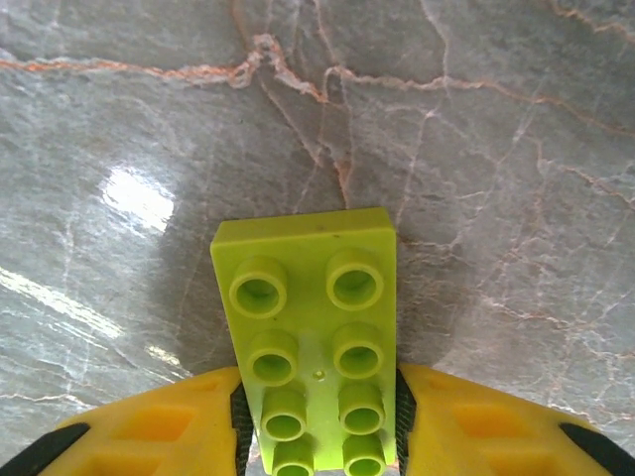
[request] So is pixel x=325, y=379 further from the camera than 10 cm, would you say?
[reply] no
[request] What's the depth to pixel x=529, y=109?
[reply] about 6.6 cm
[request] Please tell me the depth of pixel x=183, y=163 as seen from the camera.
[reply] about 6.8 cm
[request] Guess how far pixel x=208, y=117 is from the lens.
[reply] about 6.5 cm
